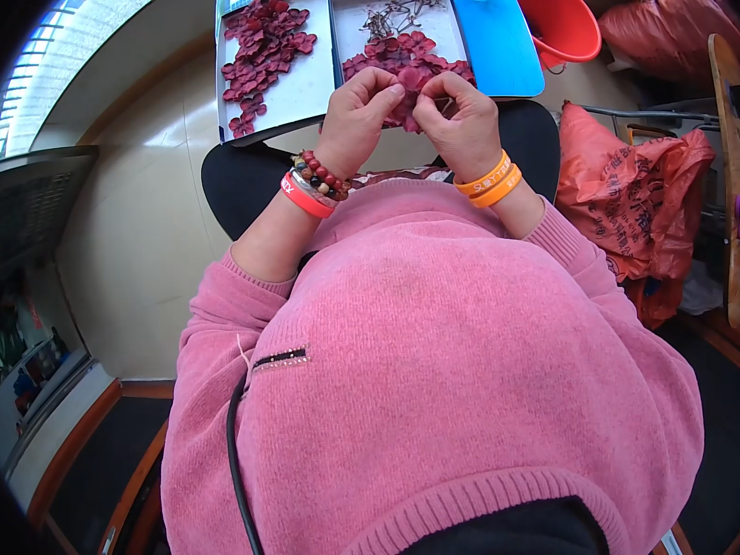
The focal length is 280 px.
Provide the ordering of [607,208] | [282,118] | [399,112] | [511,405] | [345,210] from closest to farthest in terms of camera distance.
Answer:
[511,405] → [399,112] → [345,210] → [282,118] → [607,208]

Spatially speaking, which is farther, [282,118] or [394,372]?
[282,118]

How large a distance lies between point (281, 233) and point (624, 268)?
2.727ft

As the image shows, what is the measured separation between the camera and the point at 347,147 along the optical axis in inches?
8.88

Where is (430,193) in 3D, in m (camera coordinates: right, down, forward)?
(0.066, -0.093, 0.299)

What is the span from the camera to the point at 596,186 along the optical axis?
496 mm

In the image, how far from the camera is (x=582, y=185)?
0.494 metres

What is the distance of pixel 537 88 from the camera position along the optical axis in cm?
36.9

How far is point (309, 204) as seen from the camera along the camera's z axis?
25.0 cm

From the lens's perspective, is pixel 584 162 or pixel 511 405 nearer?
pixel 511 405

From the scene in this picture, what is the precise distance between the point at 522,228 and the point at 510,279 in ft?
0.419

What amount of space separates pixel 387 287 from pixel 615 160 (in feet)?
2.349

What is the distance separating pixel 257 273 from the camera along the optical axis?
0.265 m

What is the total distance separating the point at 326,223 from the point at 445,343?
0.215 m

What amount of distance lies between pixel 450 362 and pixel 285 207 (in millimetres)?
197

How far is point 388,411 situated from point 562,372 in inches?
3.72

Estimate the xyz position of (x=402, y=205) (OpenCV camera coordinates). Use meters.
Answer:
(0.033, -0.075, 0.287)

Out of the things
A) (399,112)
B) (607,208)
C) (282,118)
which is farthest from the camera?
(607,208)

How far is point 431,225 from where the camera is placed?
21.2 centimetres

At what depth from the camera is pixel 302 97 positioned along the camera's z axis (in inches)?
15.69

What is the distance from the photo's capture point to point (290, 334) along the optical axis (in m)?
0.146

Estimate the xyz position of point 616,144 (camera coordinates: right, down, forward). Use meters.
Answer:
(0.666, -0.374, 0.488)

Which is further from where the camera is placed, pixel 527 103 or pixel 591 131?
pixel 591 131
